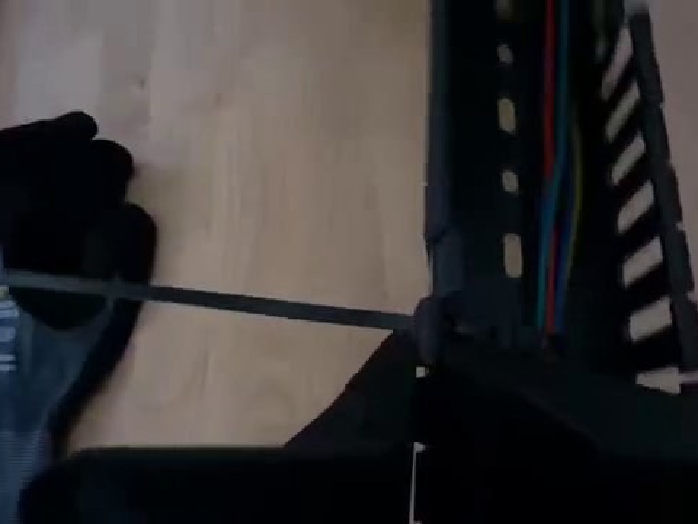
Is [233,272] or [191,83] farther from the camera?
[191,83]

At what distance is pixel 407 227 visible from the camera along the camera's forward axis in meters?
0.187

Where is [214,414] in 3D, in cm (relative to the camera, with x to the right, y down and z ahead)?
(-5.5, 6.2, 19.6)

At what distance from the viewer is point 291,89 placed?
0.764ft

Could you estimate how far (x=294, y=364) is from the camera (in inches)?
7.41

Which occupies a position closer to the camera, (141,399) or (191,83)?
(141,399)

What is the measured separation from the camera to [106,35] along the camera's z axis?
1.009 ft

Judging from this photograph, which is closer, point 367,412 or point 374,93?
point 367,412

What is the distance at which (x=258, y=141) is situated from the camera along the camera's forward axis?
0.761 ft

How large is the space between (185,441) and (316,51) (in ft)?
0.616

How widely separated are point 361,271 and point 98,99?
0.697 ft

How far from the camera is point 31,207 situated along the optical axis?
22.2 cm

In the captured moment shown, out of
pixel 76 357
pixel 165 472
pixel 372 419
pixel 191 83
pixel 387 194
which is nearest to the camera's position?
pixel 165 472

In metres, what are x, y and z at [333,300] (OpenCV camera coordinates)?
(-0.006, 0.015, 0.190)

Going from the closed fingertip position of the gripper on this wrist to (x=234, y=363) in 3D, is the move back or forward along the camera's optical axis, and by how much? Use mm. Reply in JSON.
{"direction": "forward", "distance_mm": 92}

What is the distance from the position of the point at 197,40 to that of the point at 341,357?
202 millimetres

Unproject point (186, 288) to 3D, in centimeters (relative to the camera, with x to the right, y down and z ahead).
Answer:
(-7.4, 1.2, 22.3)

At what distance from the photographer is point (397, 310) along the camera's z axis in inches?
7.01

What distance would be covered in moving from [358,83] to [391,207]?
66 millimetres

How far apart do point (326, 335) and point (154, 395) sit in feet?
0.281

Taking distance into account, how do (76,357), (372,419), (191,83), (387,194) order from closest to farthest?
1. (372,419)
2. (387,194)
3. (76,357)
4. (191,83)

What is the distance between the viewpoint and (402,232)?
187mm

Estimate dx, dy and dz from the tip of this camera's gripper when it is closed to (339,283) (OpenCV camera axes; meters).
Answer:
(-0.022, -0.011, 0.083)

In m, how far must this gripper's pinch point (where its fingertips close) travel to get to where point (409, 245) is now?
0.081

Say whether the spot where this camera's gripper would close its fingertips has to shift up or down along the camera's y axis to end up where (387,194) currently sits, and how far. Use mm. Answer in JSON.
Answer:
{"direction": "up", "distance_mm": 48}

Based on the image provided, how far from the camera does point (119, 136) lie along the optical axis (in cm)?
27.5
